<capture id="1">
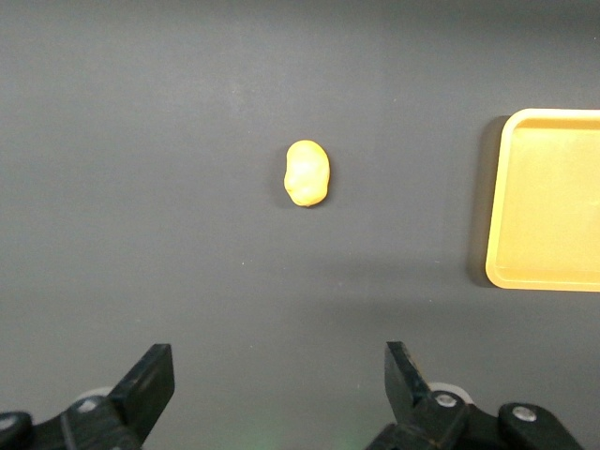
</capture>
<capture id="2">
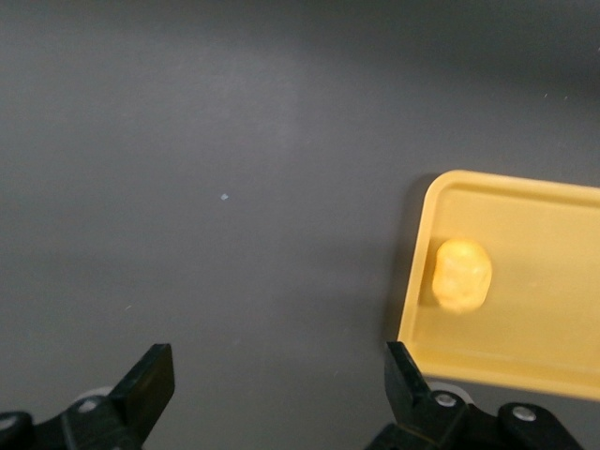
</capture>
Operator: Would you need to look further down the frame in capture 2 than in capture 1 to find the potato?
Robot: yes
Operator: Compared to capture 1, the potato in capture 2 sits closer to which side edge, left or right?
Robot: right
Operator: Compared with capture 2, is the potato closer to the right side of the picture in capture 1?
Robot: no
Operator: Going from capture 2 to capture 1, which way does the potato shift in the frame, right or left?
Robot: left
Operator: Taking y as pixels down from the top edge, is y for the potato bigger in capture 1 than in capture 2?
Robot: no
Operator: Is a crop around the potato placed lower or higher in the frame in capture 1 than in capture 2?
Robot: higher
